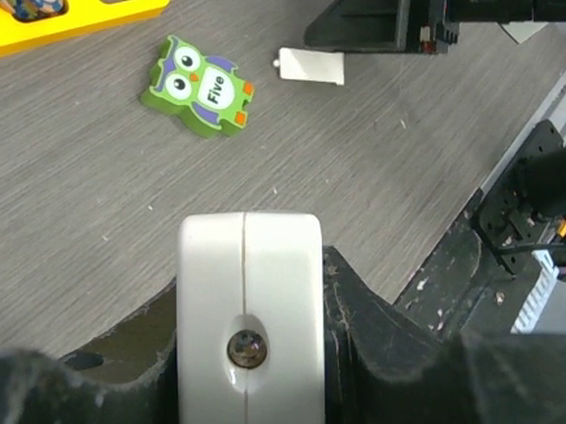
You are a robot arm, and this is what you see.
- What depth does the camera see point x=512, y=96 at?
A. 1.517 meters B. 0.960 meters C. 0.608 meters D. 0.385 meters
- C
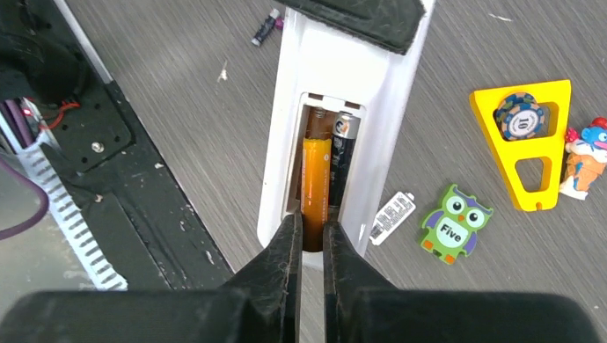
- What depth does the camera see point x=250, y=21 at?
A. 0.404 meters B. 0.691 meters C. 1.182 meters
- A
